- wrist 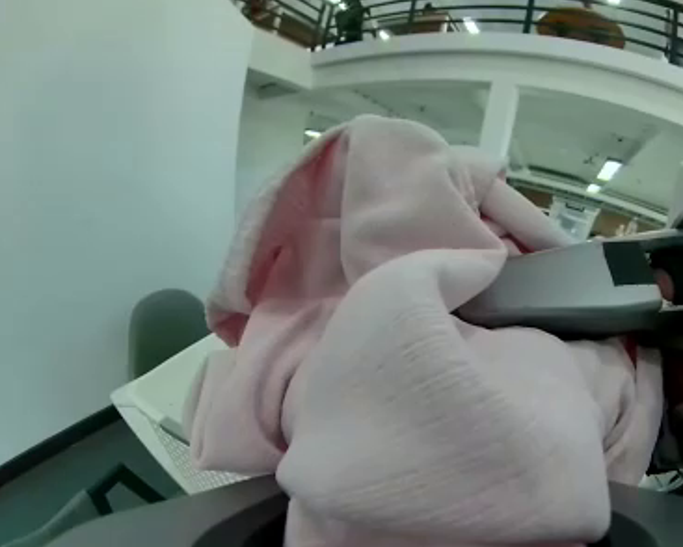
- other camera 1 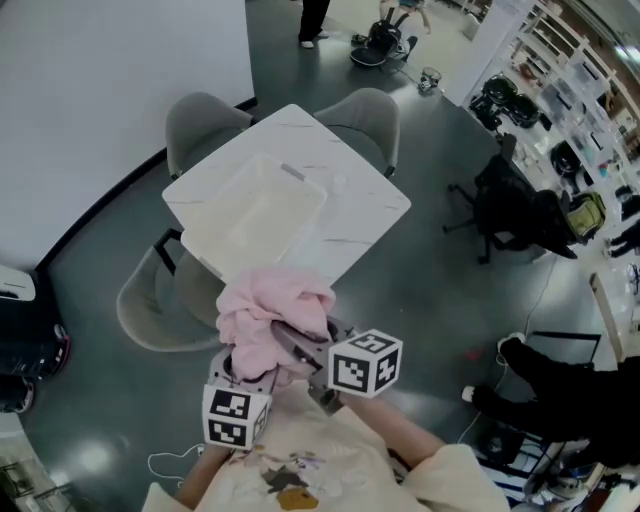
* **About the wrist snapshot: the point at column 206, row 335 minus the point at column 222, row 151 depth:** -0.53 m
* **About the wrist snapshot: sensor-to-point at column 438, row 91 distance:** 3.67 m
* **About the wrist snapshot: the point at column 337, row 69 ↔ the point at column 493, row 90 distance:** 1.96 m
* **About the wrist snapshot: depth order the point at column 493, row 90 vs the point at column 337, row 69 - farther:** The point at column 337, row 69
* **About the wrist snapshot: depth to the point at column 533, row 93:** 2.10 m
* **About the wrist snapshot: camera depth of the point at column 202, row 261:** 1.68 m
